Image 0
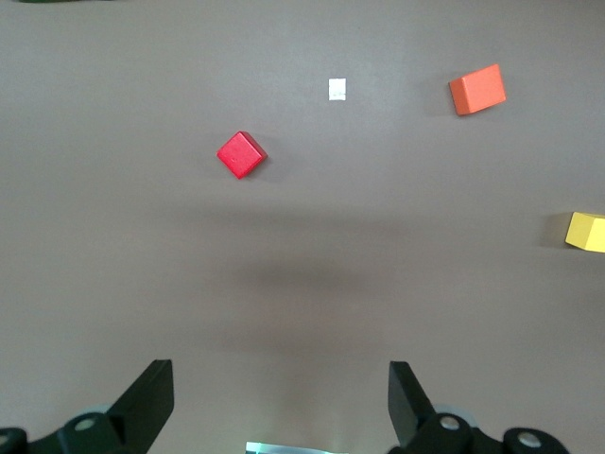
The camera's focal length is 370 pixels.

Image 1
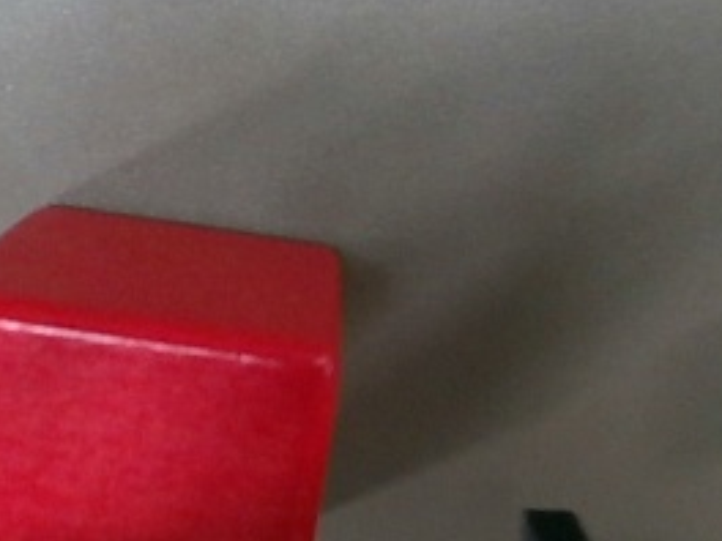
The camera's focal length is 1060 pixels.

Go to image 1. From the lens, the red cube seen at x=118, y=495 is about five inches away.
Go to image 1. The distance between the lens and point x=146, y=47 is six inches.
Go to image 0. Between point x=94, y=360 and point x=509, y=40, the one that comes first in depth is point x=509, y=40.
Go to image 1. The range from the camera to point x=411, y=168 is six inches.
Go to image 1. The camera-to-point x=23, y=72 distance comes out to six inches.
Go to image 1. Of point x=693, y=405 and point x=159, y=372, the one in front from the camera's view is point x=159, y=372.
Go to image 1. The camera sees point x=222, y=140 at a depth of six inches.
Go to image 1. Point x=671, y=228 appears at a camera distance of six inches.
